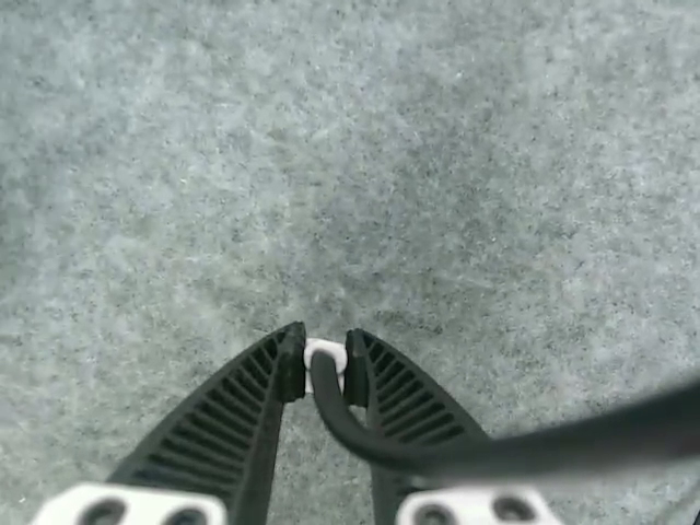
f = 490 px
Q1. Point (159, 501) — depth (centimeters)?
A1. The distance between the lens and point (159, 501) is 7.2 centimeters.

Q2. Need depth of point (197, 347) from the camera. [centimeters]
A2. Point (197, 347) appears at a camera distance of 16.3 centimeters.

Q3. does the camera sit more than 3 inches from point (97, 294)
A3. yep

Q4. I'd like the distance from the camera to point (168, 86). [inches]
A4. The depth of point (168, 86) is 6.6 inches.

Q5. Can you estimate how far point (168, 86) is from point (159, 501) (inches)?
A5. Between point (159, 501) and point (168, 86), the distance is 5.4 inches.

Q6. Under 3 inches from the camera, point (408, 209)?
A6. nope

